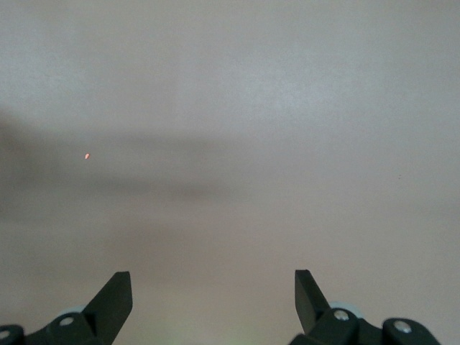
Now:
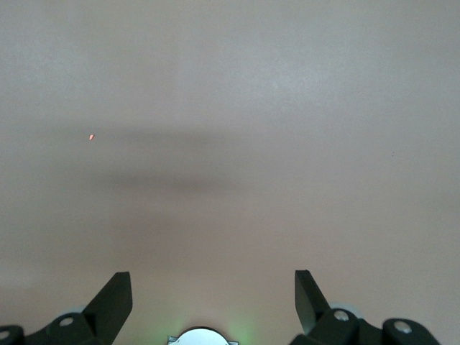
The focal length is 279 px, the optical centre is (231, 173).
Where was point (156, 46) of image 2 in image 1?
[156, 64]
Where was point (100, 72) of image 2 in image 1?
[98, 90]
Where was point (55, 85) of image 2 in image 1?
[51, 103]
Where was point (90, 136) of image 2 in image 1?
[86, 155]
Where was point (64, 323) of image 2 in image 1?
on the gripper
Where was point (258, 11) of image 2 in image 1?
[261, 31]
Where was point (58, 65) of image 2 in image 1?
[55, 82]
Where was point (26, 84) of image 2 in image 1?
[21, 101]
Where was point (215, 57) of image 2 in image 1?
[217, 76]
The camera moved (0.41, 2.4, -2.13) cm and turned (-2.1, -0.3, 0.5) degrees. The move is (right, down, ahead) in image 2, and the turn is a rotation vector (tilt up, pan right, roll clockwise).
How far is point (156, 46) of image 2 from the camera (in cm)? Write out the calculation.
In image 1: (156, 64)
Lens distortion: small
With the camera's turn undone = (156, 64) rotated by (2.1, 0.3, -0.5) degrees = (155, 53)
Shift in y = 53 − 46 = 7 px, too small to triangulate
Depth by eye ≈ 54.5 cm
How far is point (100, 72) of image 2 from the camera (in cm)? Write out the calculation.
In image 1: (98, 90)
Lens distortion: small
With the camera's turn undone = (98, 90) rotated by (2.1, 0.3, -0.5) degrees = (97, 80)
Shift in y = 80 − 72 = 8 px, too small to triangulate
Depth by eye ≈ 56.0 cm
